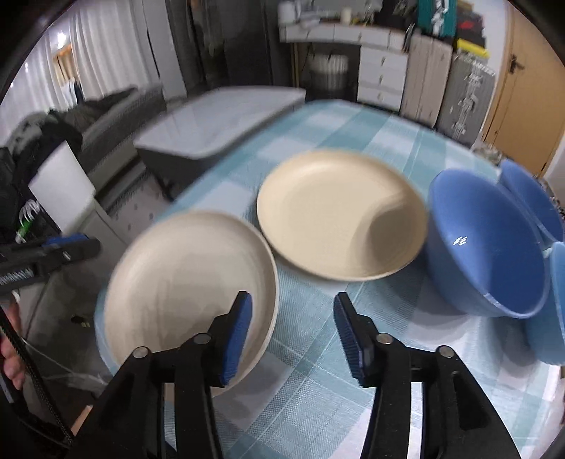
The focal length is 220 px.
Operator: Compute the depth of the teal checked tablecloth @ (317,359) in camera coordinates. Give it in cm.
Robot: 16.7 centimeters
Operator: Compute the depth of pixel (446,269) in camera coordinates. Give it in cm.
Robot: 14.4 centimeters
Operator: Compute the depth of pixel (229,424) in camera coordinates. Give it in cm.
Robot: 13.4 centimeters
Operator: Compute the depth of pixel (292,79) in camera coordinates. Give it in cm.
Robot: 158.4 centimeters
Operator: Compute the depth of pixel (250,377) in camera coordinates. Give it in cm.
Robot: 15.9 centimeters
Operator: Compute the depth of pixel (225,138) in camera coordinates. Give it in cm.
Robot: 55.1 centimeters
